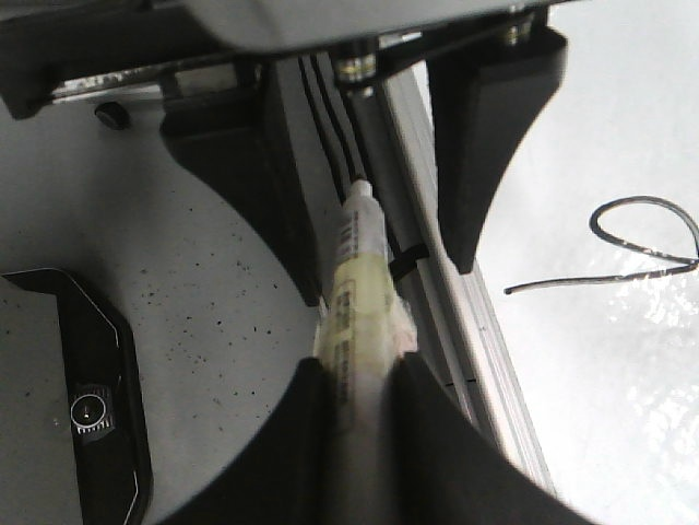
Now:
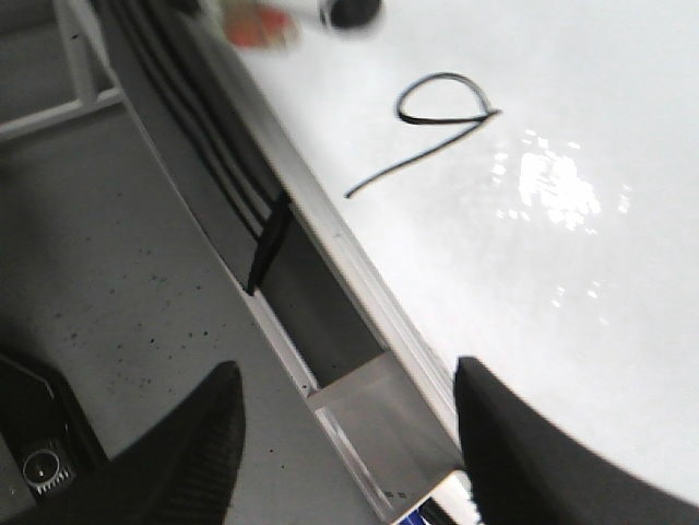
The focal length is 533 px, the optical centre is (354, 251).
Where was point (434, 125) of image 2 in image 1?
[630, 249]
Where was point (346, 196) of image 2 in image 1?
[506, 291]
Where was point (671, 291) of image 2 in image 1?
out of view
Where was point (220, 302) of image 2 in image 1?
[290, 306]
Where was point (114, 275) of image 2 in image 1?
[204, 249]
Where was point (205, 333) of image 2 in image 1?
[269, 331]
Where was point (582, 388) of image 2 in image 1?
out of view
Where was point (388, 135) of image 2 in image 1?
[574, 242]
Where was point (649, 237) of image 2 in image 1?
out of view
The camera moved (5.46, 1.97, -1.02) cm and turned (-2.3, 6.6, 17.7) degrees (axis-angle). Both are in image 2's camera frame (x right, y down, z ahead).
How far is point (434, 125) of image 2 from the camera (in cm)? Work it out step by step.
In image 1: (630, 249)
Lens distortion: small
With the camera's turn undone = (630, 249) rotated by (2.3, -6.6, -17.7) degrees = (542, 158)
Parallax in x = 542 - 434 = 108 px
Pixels from centre = 542 - 354 = 188 px
Depth = (focal length · move right - pixels from centre · move ahead) / parallax = (533 · 5.46 - 188 · (-1.02)) / 108 = (2910.18 - (-191.76)) / 108 = 3101.94 / 108 = 28.7 cm
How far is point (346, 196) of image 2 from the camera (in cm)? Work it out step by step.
In image 1: (506, 291)
Lens distortion: small
With the camera's turn undone = (506, 291) rotated by (2.3, -6.6, -17.7) degrees = (444, 232)
Parallax in x = 444 - 346 = 98 px
Pixels from centre = 444 - 354 = 90 px
Depth = (focal length · move right - pixels from centre · move ahead) / parallax = (533 · 5.46 - 90 · (-1.02)) / 98 = (2910.18 - (-91.8)) / 98 = 3001.98 / 98 = 30.6 cm
